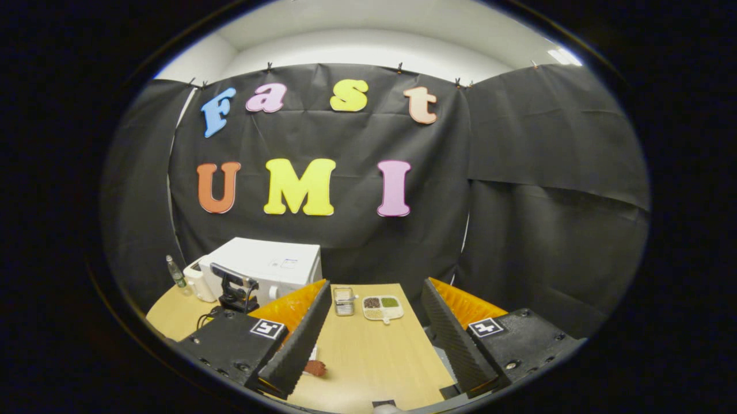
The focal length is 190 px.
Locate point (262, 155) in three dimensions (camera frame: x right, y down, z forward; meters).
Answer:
(-0.550, -0.323, 0.791)

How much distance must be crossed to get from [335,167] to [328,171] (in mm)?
39

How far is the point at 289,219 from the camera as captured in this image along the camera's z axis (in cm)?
87.1

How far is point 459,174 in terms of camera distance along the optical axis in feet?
3.108

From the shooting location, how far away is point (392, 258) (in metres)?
0.974

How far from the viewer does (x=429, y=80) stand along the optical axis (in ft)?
2.874

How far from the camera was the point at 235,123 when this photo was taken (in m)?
0.725

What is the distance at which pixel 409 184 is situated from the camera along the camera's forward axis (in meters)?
0.922

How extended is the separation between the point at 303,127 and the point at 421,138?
0.633 metres

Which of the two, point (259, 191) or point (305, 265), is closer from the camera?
point (305, 265)

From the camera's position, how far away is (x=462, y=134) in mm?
920

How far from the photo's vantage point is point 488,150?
30.61 inches

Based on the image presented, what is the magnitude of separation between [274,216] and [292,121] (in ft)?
1.892

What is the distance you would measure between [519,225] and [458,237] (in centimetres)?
42.8

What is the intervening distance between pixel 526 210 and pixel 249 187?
1.288 meters

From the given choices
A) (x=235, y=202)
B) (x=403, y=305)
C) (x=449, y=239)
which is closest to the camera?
(x=403, y=305)

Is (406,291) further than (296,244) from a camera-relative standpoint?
Yes

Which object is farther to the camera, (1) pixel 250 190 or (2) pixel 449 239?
(2) pixel 449 239

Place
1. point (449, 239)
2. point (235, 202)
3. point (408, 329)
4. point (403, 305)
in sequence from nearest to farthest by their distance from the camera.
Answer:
point (408, 329) → point (403, 305) → point (235, 202) → point (449, 239)

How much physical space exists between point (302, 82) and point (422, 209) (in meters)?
1.101

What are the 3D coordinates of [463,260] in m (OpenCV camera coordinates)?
(0.549, 0.333, 0.962)

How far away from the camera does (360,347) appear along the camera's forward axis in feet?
1.389

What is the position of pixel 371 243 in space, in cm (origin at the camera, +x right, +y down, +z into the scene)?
(0.6, 19.1, 94.7)
